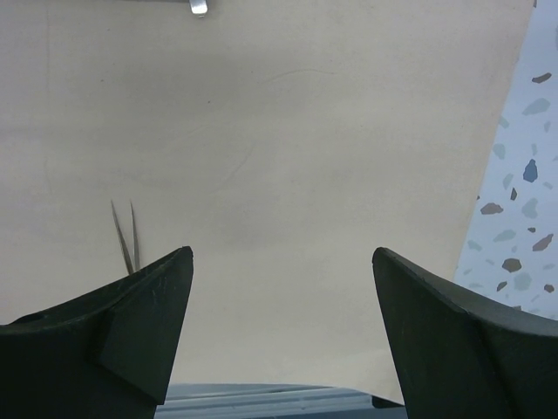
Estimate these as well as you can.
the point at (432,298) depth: 9.0 centimetres
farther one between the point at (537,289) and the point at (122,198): the point at (537,289)
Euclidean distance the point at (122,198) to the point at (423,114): 25.6 centimetres
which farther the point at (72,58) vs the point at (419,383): the point at (72,58)
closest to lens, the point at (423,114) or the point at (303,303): the point at (423,114)
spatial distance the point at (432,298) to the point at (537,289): 35.1 centimetres
